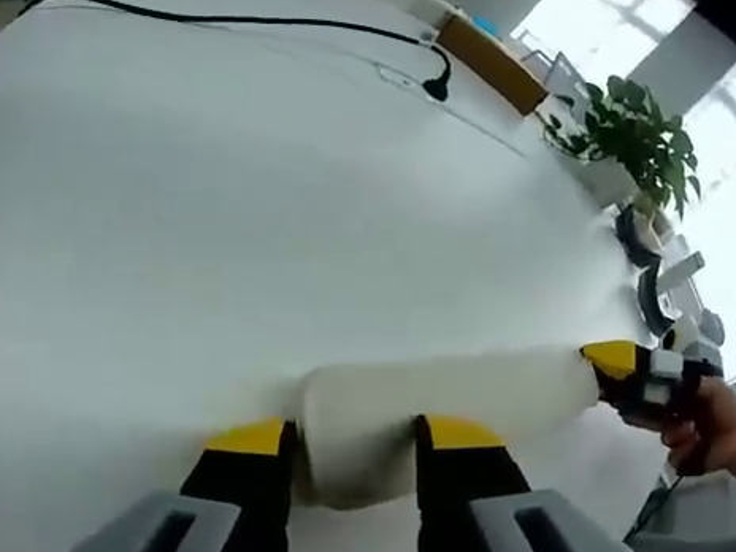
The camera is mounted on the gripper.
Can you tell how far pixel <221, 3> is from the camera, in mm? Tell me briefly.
The camera is separated from pixel <221, 3> by 280 mm.
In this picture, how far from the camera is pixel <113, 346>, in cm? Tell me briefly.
From the lens, pixel <113, 346> is about 10 cm away.
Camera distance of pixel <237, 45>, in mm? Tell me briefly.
In camera coordinates, pixel <237, 45> has a depth of 246 mm.
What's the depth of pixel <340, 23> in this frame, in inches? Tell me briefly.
In camera coordinates, pixel <340, 23> has a depth of 12 in.
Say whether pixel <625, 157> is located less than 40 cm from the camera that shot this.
nope
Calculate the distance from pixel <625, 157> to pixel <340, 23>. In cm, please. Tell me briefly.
A string stretched from pixel <625, 157> to pixel <340, 23> would measure 79 cm.
